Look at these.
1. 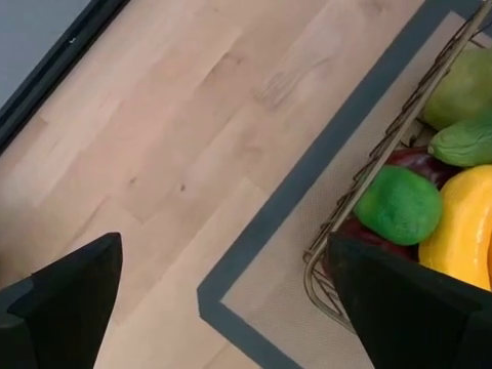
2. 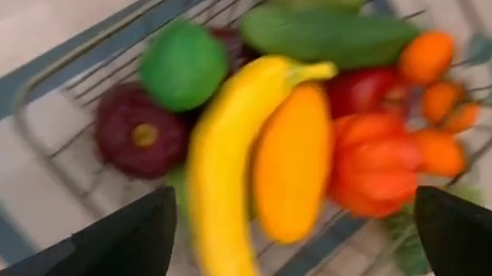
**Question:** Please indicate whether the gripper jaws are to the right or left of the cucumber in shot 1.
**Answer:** left

